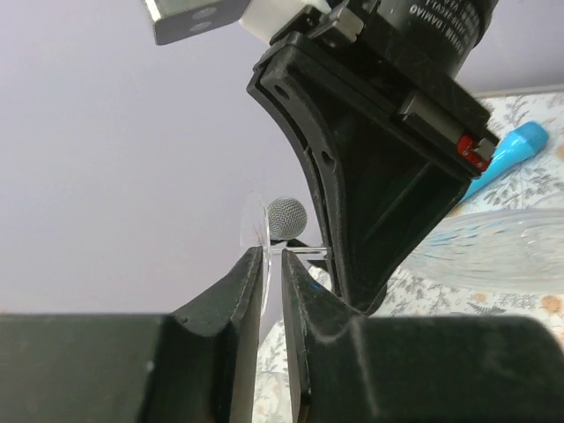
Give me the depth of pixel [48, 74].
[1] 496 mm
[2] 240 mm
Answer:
[1] 496 mm
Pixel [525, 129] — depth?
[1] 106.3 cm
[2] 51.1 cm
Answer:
[2] 51.1 cm
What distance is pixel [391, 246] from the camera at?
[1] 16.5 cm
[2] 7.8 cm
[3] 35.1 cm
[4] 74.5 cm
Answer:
[1] 16.5 cm
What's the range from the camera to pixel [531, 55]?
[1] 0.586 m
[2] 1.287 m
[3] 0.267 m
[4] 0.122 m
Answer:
[1] 0.586 m
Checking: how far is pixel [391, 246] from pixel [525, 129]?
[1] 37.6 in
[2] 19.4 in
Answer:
[2] 19.4 in
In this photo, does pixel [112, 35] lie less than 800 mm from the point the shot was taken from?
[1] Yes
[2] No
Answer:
[1] Yes
